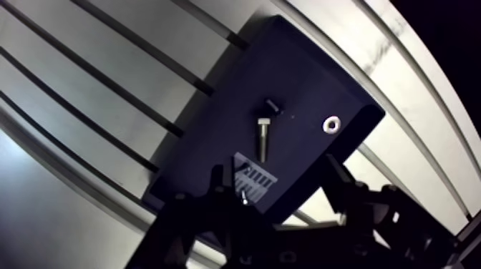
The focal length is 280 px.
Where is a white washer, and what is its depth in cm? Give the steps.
Position in the image: (330, 124)
Edges: (325, 132), (338, 118)
Size in pixels = √((338 − 325)² + (132 − 118)²) = 19 px
Physical size ≈ 1.8 cm
Distance = focal length × physical size ÷ size in pixels = 280 × 1.8 ÷ 19 = 26.5 cm
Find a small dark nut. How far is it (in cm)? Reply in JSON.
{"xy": [272, 107], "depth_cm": 23.2}
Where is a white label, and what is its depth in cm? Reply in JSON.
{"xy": [254, 179], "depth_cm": 26.5}
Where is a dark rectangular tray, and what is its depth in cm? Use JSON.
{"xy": [214, 129], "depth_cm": 24.6}
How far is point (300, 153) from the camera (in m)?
0.254
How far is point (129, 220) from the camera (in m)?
0.296
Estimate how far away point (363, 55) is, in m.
0.219
